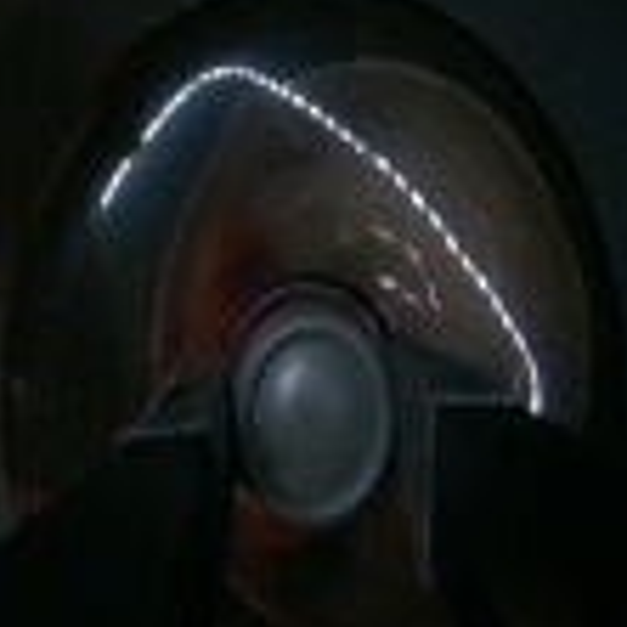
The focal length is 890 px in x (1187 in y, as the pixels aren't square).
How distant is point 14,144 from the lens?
0.24 metres

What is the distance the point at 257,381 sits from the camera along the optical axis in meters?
0.12

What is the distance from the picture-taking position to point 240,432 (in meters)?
0.12

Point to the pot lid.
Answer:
[330, 160]

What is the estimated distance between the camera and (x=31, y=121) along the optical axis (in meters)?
0.24

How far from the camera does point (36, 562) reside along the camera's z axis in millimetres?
84

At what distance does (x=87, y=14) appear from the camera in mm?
245

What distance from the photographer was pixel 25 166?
243 millimetres
